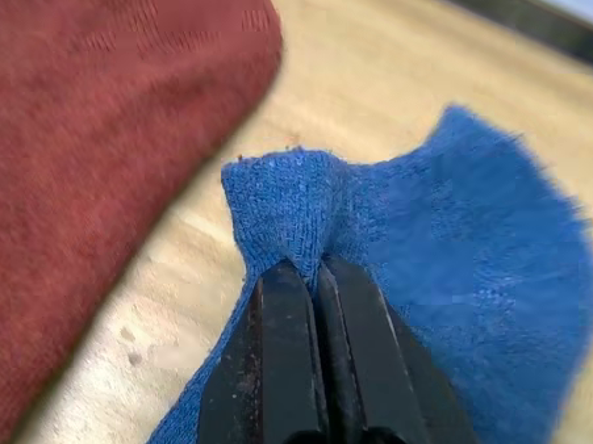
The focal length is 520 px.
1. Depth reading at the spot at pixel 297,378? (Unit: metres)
0.065
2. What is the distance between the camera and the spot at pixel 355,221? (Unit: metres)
0.118
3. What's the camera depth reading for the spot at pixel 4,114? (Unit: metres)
0.130
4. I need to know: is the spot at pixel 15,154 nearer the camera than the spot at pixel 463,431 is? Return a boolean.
False
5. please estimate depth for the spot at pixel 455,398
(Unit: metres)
0.068
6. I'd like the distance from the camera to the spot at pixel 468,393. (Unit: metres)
0.104
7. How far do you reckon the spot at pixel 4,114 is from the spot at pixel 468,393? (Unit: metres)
0.130
